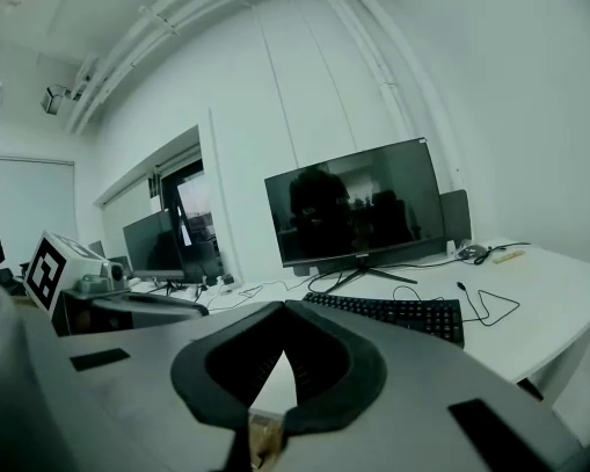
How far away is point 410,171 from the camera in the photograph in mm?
526

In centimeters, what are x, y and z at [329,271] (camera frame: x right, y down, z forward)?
(15.6, 16.2, 78.3)

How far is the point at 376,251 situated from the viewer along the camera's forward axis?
2.004ft

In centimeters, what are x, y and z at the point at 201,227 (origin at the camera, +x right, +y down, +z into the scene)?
(-84.0, -6.1, 145.0)

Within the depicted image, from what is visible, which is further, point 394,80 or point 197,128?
point 197,128

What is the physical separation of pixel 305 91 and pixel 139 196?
185.3cm

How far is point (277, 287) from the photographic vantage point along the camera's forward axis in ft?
2.616

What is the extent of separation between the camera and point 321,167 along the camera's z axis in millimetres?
610

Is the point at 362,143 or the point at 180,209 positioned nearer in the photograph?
the point at 362,143

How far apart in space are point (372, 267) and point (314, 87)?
0.962 meters

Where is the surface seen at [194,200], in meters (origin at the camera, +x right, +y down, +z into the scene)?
(-0.906, -0.311, 1.412)

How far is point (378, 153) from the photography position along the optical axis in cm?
54.6

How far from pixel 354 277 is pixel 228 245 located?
2.356 feet

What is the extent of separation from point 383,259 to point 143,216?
2.077 meters

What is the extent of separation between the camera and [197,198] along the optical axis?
1399 millimetres

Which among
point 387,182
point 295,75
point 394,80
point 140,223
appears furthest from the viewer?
point 140,223

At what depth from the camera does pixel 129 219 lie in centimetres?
151.1

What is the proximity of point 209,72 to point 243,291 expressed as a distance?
58.96 inches

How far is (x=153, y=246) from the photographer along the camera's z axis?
0.846m

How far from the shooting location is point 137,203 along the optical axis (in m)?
1.443

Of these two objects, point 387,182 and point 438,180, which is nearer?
point 387,182

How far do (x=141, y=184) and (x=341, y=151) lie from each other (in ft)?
6.248

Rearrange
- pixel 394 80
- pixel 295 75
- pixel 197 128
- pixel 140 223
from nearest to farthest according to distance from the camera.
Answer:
1. pixel 394 80
2. pixel 295 75
3. pixel 140 223
4. pixel 197 128
